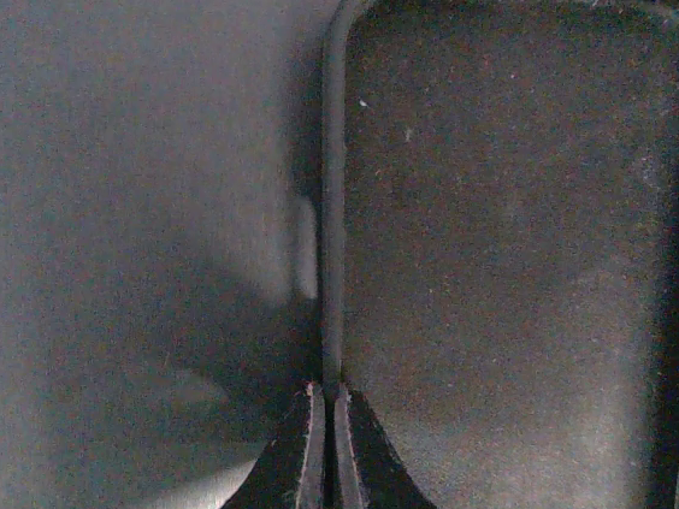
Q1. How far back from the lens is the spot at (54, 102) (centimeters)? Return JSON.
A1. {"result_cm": 7.6}

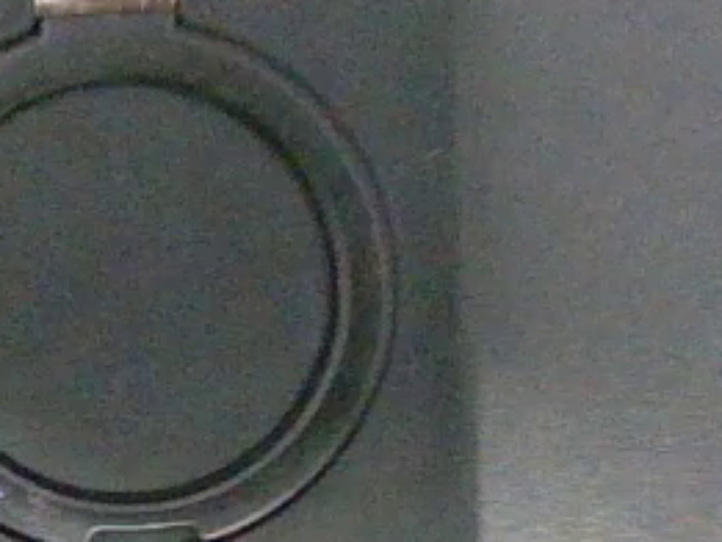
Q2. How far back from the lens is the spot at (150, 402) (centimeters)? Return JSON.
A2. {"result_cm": 11.5}

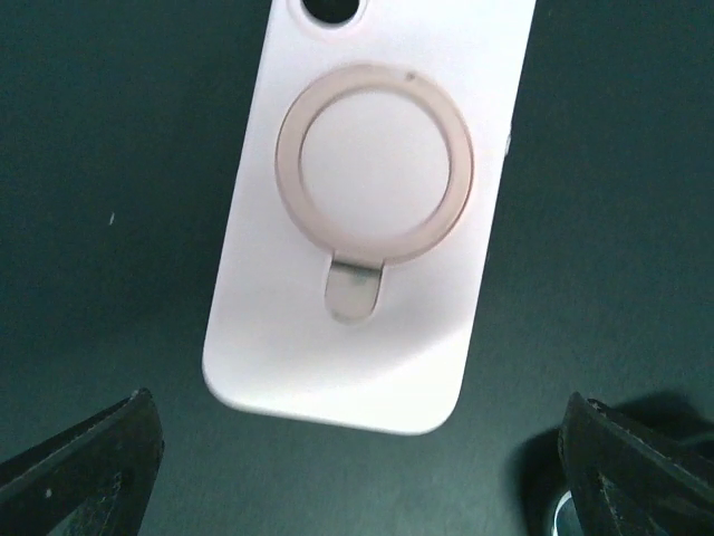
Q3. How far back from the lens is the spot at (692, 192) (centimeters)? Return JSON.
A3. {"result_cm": 15.0}

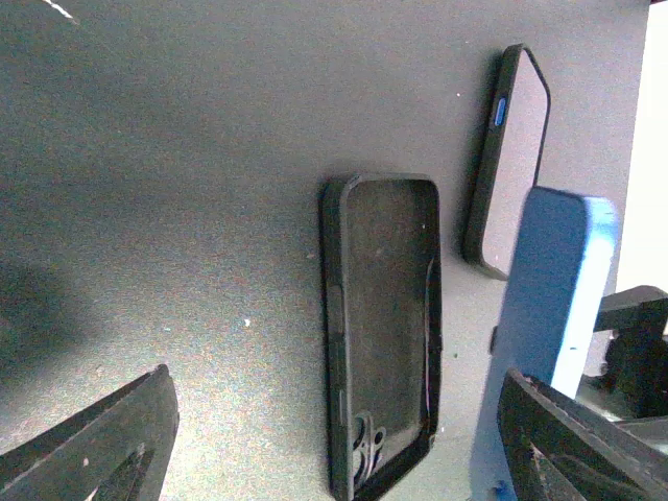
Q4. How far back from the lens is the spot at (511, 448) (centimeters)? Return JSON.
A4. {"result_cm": 8.8}

